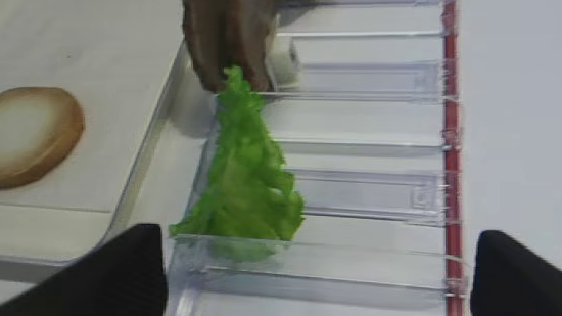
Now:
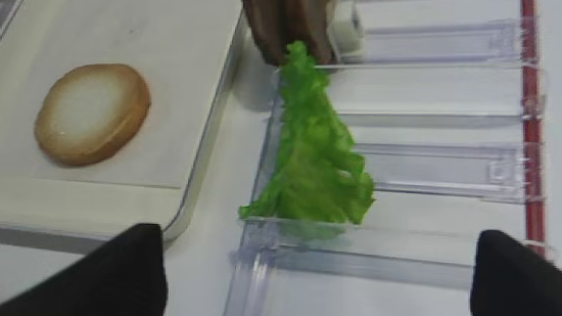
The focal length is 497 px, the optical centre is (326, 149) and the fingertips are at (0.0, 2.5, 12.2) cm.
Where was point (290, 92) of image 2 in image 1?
[225, 113]
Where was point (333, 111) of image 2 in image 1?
[266, 132]
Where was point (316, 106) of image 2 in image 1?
[249, 127]
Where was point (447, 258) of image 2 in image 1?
[374, 277]
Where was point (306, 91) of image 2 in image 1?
[240, 111]
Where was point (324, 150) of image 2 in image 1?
[256, 169]
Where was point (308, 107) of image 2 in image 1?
[242, 128]
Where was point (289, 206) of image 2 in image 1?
[221, 226]
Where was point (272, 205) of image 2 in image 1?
[204, 225]
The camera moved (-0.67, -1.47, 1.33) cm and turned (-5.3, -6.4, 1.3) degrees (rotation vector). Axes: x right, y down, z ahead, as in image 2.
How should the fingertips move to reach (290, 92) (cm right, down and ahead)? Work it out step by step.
Match in image 1: (225, 113)
Lens distortion: small
With the camera's turn undone = (225, 113) rotated by (5.3, 6.4, -1.3) degrees = (280, 69)
Parallax in y = 69 - 92 = -23 px
Pixels from centre = 69 - 149 = -80 px
Depth = (focal length × move down - pixels from centre × move ahead) / parallax = (497 × (-1.47) - (-80) × 1.33) / (-23) = (-730.59 - (-106.4)) / (-23) = -624.19 / (-23) = 27.1 cm
Right of the camera = (x - centre x) × depth / focal length = (290 - 326) × 27.1 / 497 = -2.0 cm
Down from the camera = (y - centre y) × depth / focal length = (92 - 149) × 27.1 / 497 = -3.1 cm
Offset = (right, down, depth) - fingertips = (-2.0, -3.1, 27.1) - (0.0, 2.5, 12.2) = (-2.0, -5.6, 14.9) cm
Between the fingers? no
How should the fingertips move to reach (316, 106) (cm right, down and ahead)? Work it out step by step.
Match in image 1: (249, 127)
Lens distortion: small
With the camera's turn undone = (249, 127) rotated by (5.3, 6.4, -1.3) degrees = (304, 82)
Parallax in y = 82 - 106 = -24 px
Pixels from centre = 82 - 149 = -67 px
Depth = (focal length × move down - pixels from centre × move ahead) / parallax = (497 × (-1.47) - (-67) × 1.33) / (-24) = (-730.59 - (-89.11)) / (-24) = -641.48 / (-24) = 26.7 cm
Right of the camera = (x - centre x) × depth / focal length = (316 - 326) × 26.7 / 497 = -0.5 cm
Down from the camera = (y - centre y) × depth / focal length = (106 - 149) × 26.7 / 497 = -2.3 cm
Offset = (right, down, depth) - fingertips = (-0.5, -2.3, 26.7) - (0.0, 2.5, 12.2) = (-0.5, -4.8, 14.5) cm
Between the fingers? no
